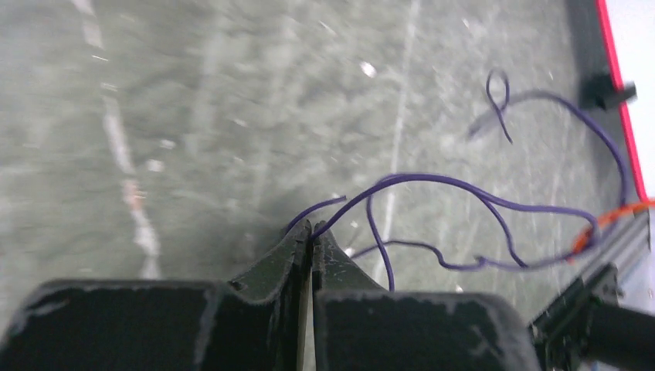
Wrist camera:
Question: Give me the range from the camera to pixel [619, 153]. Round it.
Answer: Seen from the camera, pixel [619, 153] lies at a depth of 42 centimeters.

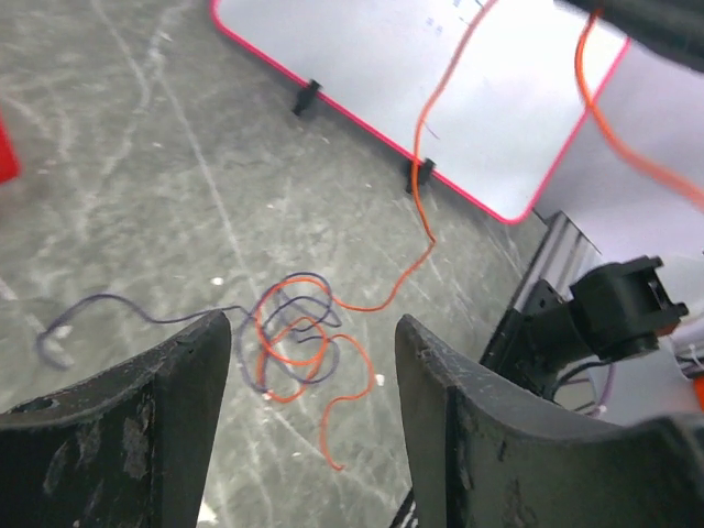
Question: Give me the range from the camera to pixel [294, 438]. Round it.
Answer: Seen from the camera, pixel [294, 438] lies at a depth of 34 centimeters.

